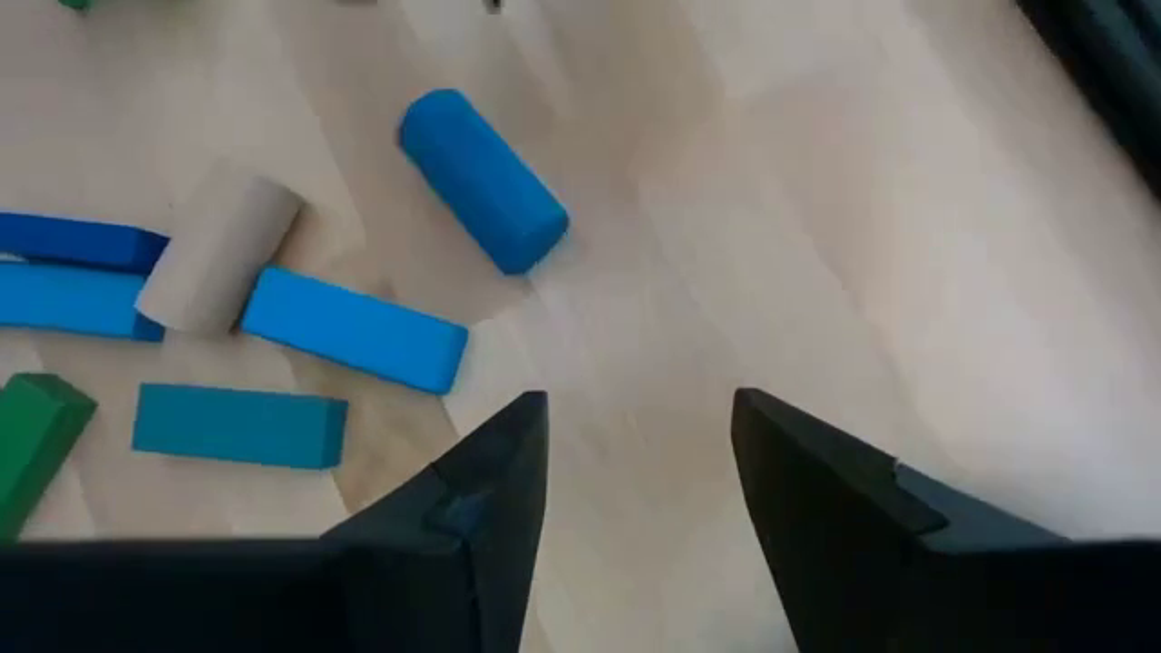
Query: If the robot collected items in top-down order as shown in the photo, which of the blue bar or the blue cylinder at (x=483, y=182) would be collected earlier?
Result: The blue cylinder
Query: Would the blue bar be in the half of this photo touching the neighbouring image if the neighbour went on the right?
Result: No
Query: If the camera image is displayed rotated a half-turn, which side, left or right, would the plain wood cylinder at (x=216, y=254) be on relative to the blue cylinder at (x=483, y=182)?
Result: Right
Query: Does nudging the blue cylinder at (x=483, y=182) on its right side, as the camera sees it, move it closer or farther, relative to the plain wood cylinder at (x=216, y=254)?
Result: Closer
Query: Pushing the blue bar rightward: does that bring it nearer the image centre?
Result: Yes
